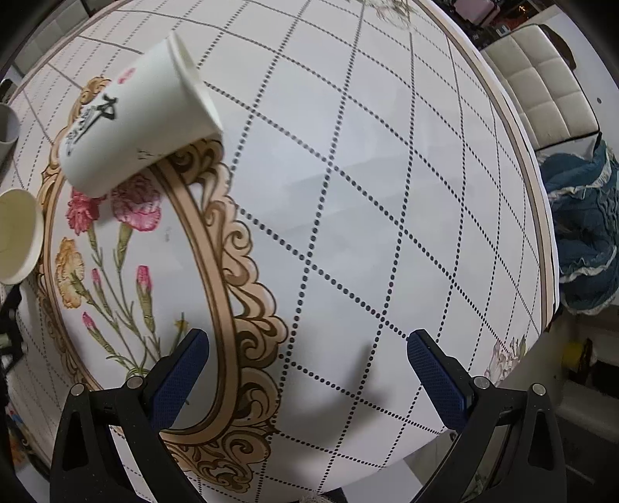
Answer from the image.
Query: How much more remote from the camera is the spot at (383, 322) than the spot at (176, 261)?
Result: I'd say 2.3 cm.
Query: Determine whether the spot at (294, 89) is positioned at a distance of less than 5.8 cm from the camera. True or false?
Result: false
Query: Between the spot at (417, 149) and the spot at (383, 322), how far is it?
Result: It comes to 12.7 cm.
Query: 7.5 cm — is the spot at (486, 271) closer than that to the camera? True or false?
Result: false
